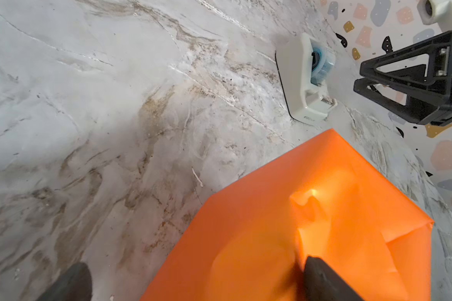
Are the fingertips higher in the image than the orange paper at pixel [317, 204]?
No.
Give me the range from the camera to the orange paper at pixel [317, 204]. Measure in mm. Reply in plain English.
Roughly 112 millimeters from the viewpoint.
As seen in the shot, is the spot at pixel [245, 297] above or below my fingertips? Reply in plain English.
In the shot, the spot at pixel [245, 297] is below the fingertips.
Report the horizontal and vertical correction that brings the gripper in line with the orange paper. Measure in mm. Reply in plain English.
Approximately 51 millimeters to the right and 9 millimeters up.
